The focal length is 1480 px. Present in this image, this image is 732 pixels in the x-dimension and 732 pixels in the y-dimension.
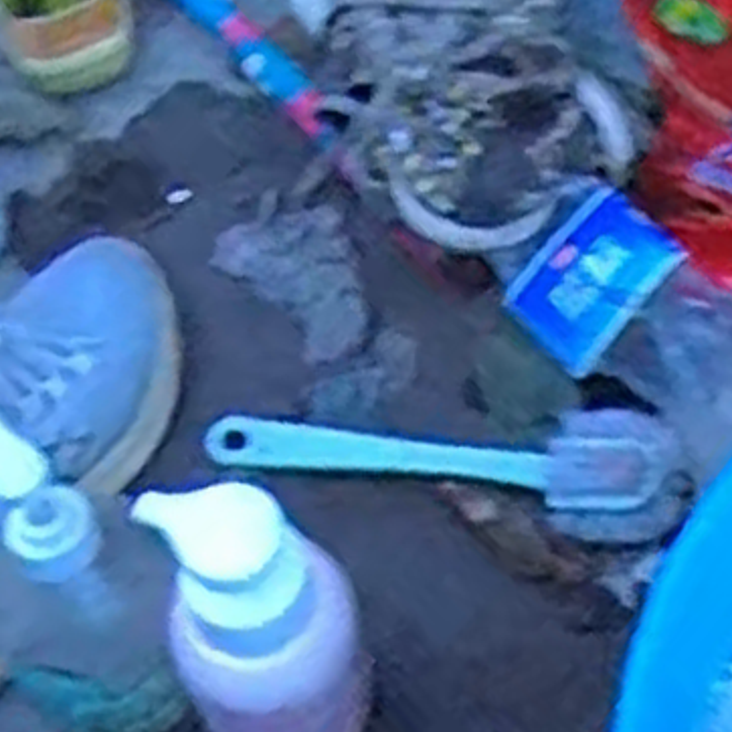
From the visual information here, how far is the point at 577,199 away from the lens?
65.9 cm

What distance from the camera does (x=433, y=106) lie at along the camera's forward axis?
0.65m

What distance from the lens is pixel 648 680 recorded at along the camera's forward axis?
438 millimetres

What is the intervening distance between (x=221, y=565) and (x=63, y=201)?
351mm

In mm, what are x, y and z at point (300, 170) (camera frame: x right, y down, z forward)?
(-35, -103, 780)

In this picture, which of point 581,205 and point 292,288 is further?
point 292,288

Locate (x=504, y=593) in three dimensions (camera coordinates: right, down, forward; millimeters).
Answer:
(59, 96, 639)

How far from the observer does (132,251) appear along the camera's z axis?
729mm

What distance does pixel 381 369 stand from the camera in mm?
719

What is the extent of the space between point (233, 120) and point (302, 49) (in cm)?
5.7

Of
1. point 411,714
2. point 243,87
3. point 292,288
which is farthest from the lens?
point 243,87

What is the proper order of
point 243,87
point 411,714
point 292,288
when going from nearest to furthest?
point 411,714
point 292,288
point 243,87

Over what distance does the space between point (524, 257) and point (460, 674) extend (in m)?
0.18

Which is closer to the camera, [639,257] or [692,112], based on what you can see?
[639,257]

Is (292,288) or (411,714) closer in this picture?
(411,714)

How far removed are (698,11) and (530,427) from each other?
0.722 ft

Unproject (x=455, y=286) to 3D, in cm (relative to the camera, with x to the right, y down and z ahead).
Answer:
(4.5, -4.0, 74.0)

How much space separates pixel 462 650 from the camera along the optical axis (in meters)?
0.63

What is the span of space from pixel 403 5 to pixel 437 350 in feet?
0.55

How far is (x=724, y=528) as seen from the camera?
46.6 centimetres

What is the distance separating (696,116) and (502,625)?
0.30m

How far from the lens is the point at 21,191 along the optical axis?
2.709ft

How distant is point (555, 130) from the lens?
621mm
